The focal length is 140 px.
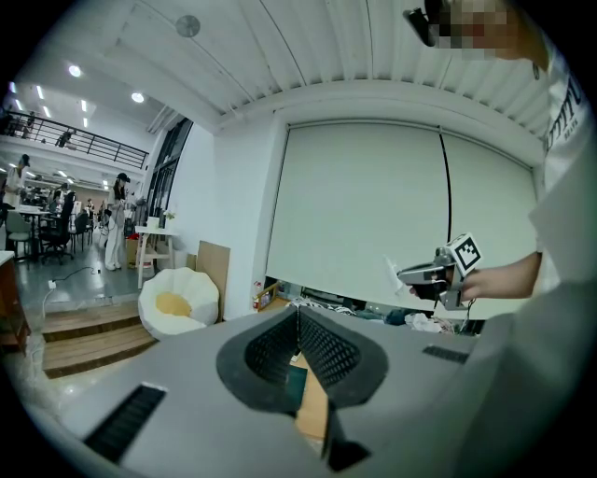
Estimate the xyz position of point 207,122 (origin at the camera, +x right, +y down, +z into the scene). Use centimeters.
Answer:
(-134.9, -170.5, 149.8)

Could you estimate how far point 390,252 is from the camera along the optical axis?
3.727 feet

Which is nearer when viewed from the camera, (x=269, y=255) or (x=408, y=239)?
(x=408, y=239)

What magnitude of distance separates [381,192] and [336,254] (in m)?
0.725

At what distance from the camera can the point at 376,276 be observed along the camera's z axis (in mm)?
1169

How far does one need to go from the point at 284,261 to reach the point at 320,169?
1043 millimetres

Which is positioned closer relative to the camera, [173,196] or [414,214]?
[414,214]

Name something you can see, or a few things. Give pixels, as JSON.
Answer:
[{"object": "railed mezzanine", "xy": [89, 145]}]

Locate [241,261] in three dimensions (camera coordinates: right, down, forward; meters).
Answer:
(-0.621, 0.243, 1.425)

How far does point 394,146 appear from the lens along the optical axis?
1.125 m

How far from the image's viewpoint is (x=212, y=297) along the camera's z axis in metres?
1.358

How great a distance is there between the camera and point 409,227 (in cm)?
107.9

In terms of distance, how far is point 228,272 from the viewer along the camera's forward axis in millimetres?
1492

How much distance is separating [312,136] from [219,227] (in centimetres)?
152.8

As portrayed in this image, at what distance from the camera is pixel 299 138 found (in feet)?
4.831

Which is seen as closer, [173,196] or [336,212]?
[336,212]

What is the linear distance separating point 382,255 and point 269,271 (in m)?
1.172

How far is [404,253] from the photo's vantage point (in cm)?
109.0
